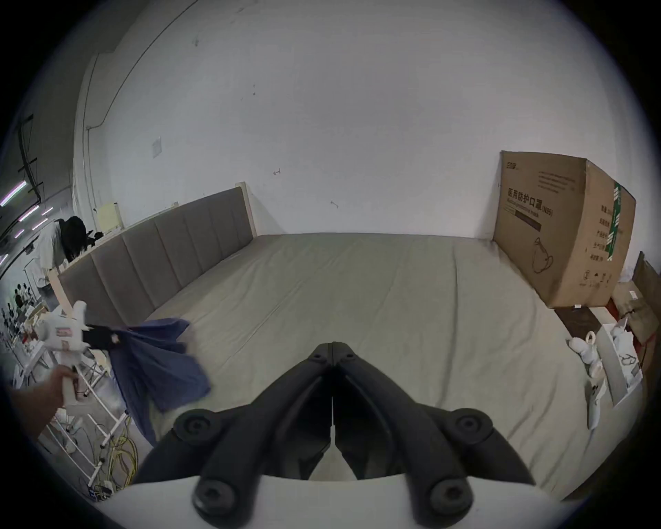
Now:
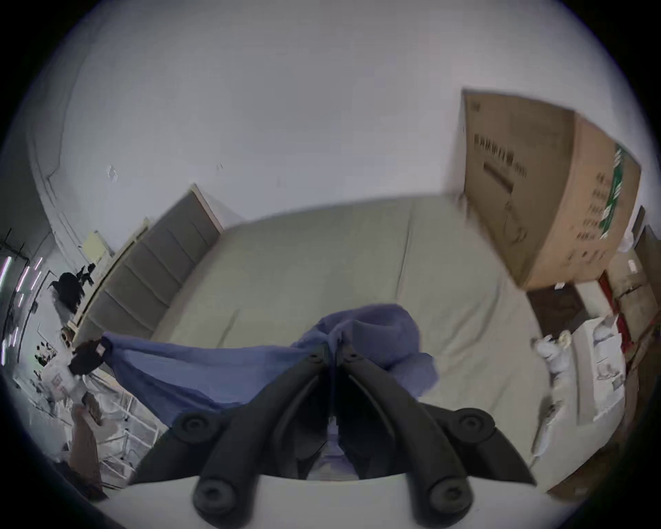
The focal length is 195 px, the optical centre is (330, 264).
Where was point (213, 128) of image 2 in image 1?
[282, 134]
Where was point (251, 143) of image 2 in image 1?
[316, 157]
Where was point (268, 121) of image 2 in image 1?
[338, 142]
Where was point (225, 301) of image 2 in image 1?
[262, 294]
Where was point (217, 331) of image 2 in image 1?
[250, 320]
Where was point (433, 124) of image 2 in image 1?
[476, 175]
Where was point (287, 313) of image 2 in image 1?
[346, 311]
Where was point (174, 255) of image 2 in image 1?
[205, 239]
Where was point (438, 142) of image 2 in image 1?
[478, 192]
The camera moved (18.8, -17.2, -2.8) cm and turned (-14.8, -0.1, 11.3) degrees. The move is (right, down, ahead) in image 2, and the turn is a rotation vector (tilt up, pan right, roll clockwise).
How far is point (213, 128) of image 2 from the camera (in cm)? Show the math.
Same point in image 1: (282, 134)
Lens distortion: too large to triangulate
Depth by eye ~ 76.7 cm
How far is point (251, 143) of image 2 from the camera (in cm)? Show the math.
Same point in image 1: (316, 157)
Lens distortion: too large to triangulate
Depth by eye ~ 82.6 cm
